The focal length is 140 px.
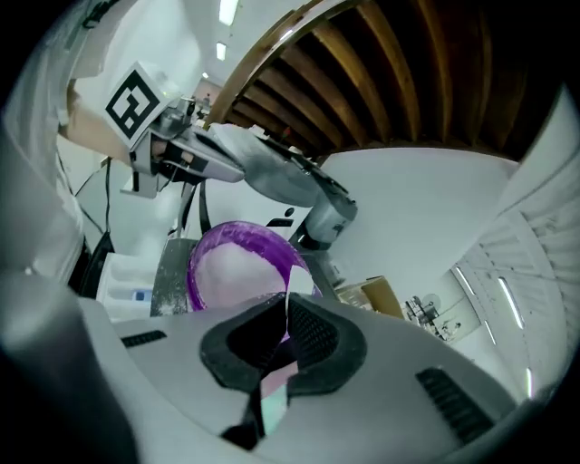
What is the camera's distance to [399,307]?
60.4cm

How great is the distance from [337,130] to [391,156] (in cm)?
64.5

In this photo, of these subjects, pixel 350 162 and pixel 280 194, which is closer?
pixel 280 194

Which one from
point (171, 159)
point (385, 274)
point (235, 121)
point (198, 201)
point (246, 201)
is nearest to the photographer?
point (171, 159)

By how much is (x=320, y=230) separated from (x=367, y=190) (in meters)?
0.72

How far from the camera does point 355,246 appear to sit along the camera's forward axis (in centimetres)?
134.9

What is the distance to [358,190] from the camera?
1335mm

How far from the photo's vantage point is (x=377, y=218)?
47.04 inches

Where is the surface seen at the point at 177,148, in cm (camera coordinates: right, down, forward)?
(-12.3, -8.7, 11.2)

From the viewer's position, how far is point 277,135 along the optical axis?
153.5cm

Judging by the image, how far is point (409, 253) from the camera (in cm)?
97.7

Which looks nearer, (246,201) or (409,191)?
(246,201)

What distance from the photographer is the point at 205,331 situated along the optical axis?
5.0 cm

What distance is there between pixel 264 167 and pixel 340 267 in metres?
0.93

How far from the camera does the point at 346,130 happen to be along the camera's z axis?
3.887 feet

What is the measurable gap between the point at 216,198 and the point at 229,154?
13.50 inches

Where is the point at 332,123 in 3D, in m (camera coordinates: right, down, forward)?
(0.450, -1.101, 1.210)

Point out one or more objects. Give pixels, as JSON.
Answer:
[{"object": "thin handle", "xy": [287, 311]}, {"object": "bowl", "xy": [237, 261]}]
